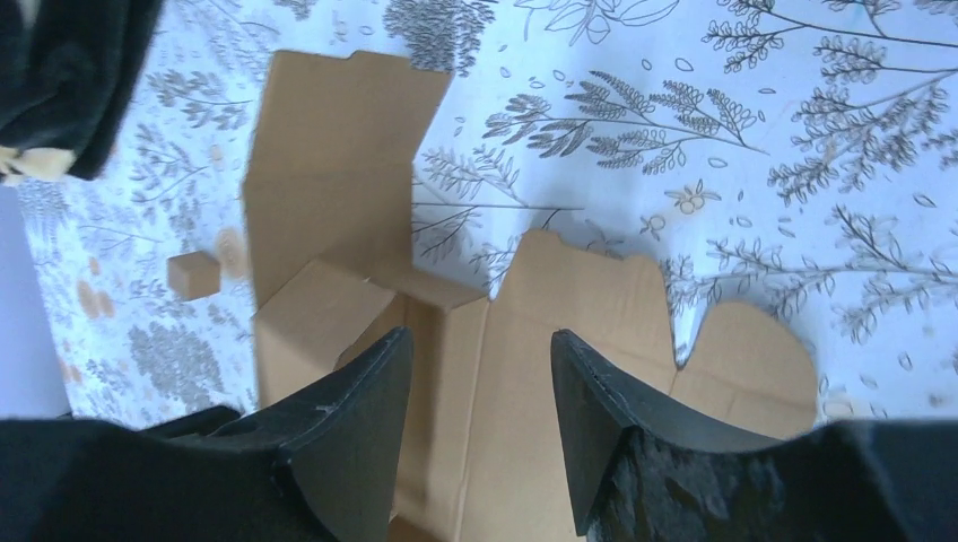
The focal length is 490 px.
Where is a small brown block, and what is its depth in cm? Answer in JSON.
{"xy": [191, 268], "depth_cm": 34.2}
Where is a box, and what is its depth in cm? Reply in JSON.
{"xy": [340, 287], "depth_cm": 19.5}
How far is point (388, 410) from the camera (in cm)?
11.3
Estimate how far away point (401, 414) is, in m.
0.128
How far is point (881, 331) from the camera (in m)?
0.165
